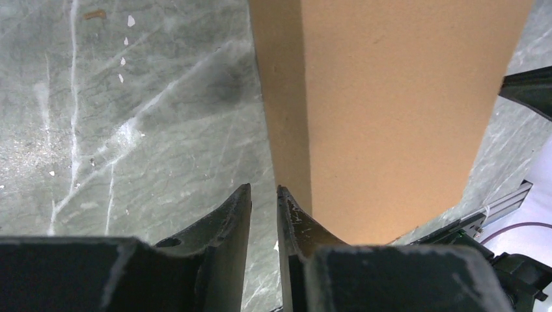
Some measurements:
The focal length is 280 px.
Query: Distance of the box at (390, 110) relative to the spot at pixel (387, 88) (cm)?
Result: I get 1.6 centimeters.
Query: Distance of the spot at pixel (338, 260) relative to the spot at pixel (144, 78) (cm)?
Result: I get 15.9 centimeters.
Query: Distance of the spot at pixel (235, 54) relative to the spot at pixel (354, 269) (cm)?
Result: I get 16.6 centimeters.
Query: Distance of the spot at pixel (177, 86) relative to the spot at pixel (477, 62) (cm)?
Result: I get 20.2 centimeters.
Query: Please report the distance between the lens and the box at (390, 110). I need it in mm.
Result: Looks like 173 millimeters.
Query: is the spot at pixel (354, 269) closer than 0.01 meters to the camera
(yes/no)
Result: No.
